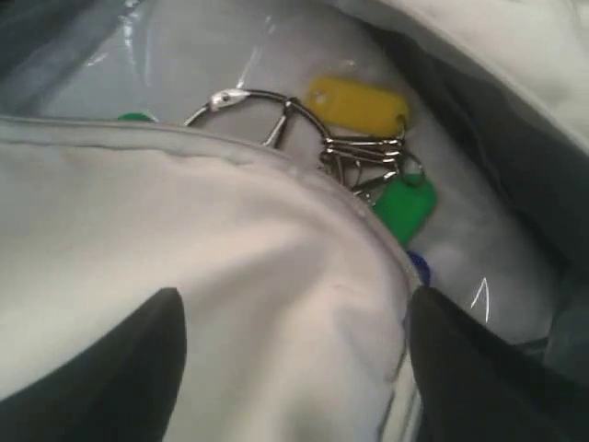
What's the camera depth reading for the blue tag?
19.9 centimeters
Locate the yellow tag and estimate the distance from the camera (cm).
(358,103), 20.2 centimeters
